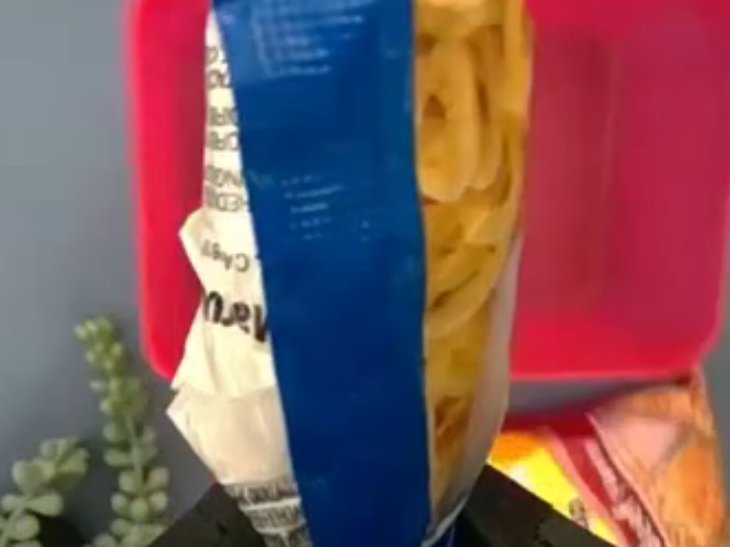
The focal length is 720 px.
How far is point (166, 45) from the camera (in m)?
0.233
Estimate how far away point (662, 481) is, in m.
0.265
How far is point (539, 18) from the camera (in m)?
0.246
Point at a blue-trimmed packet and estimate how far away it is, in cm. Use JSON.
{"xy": [371, 20], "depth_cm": 4.9}
